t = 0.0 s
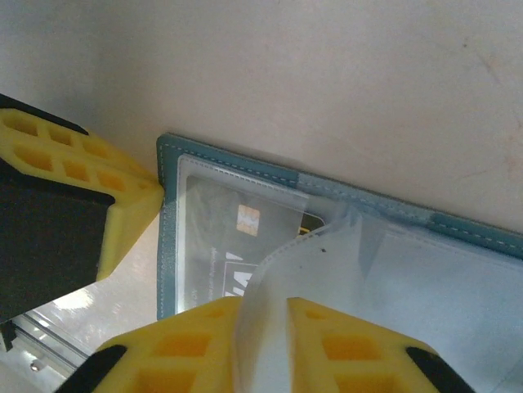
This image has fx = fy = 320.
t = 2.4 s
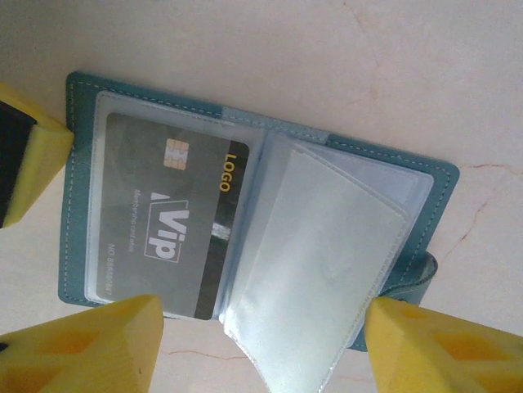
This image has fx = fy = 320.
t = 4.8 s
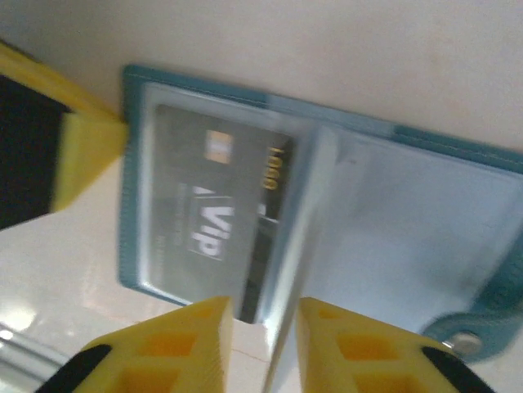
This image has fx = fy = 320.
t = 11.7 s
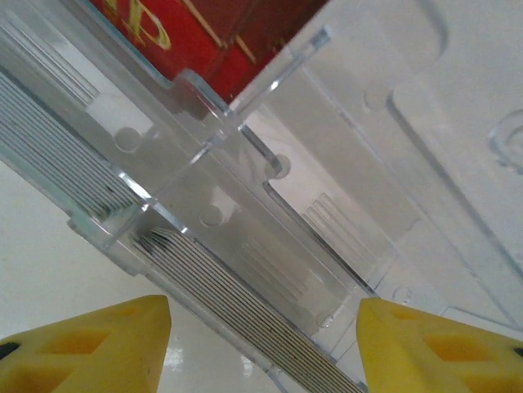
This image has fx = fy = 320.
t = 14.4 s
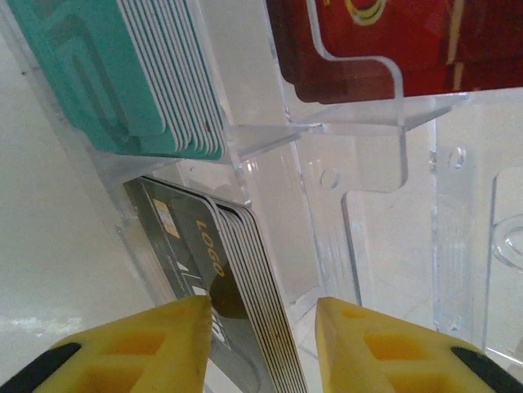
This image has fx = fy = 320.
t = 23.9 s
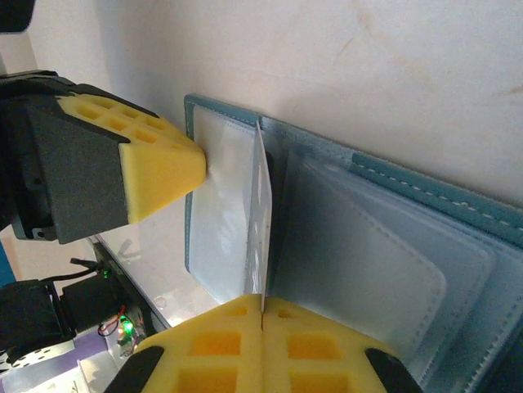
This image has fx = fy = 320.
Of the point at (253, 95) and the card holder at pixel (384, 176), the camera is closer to the card holder at pixel (384, 176).
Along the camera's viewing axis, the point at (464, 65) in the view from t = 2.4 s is 11.8 cm out.
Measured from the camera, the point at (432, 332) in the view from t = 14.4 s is 6.9 cm away.
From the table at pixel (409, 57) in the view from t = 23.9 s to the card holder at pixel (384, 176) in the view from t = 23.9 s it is 2.9 cm.
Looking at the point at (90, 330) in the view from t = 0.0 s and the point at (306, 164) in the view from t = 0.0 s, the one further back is the point at (90, 330) in the view from t = 0.0 s.
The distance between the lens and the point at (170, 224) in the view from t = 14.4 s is 9.2 cm.
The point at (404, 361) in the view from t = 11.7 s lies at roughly 6.5 cm from the camera.
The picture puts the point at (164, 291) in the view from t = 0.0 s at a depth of 16.5 cm.
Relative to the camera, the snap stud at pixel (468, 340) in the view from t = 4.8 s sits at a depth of 10.4 cm.
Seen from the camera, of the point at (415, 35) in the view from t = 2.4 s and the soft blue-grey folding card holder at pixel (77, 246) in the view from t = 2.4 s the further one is the soft blue-grey folding card holder at pixel (77, 246) in the view from t = 2.4 s.
